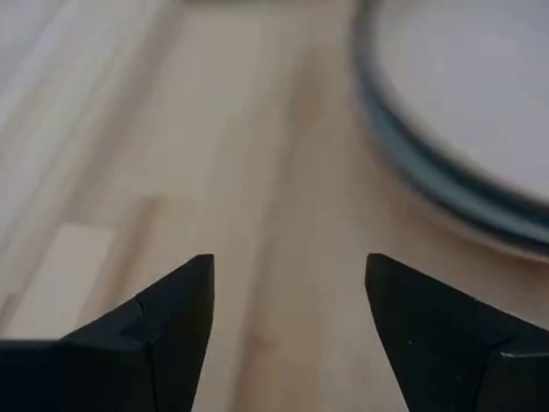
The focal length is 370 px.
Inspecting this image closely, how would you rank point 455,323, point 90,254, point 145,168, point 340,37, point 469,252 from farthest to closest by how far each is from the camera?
point 340,37 → point 145,168 → point 90,254 → point 469,252 → point 455,323

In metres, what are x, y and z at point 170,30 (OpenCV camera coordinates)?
(-0.090, -0.152, 0.318)

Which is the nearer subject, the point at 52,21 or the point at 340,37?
the point at 340,37

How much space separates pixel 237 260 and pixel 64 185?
0.454ft

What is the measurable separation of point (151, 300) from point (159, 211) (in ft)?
0.533

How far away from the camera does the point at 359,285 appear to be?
0.189 meters

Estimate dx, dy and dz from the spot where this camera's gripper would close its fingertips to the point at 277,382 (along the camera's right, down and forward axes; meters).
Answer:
(-0.005, 0.063, 0.063)

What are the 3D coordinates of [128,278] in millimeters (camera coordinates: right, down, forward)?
(-84, 42, 209)

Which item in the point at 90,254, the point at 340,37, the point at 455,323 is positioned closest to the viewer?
the point at 455,323

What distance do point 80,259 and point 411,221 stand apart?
193mm

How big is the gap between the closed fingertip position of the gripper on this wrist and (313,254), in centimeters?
9.2

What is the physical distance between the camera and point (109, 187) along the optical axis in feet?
0.798

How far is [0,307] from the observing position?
211 mm

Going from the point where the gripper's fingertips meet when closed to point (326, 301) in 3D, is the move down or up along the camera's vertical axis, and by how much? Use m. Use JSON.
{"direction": "down", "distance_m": 0.028}

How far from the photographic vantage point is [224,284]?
0.653ft

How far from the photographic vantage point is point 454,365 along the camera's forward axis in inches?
2.67

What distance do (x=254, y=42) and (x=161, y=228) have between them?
0.167 metres

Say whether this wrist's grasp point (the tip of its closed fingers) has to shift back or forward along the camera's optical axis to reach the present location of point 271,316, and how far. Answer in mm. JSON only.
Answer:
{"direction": "forward", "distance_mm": 78}

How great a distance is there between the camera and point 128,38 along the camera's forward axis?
0.322 meters

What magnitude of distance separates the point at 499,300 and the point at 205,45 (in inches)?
10.64

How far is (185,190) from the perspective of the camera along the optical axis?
233 millimetres

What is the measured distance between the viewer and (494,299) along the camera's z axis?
177 millimetres

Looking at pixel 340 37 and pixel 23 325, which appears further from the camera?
pixel 340 37

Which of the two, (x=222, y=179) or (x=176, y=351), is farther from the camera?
(x=222, y=179)

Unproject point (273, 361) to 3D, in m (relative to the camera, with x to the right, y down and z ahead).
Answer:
(0.000, 0.075, 0.177)

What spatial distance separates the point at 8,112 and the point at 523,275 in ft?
1.230

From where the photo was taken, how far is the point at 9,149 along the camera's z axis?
0.275 metres
